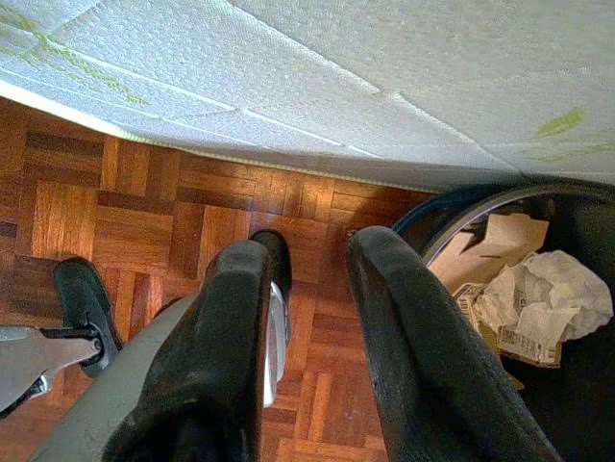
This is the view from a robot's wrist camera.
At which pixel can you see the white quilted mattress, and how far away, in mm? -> 384,77, 164 mm
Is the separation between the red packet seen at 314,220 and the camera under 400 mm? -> I don't see a red packet.
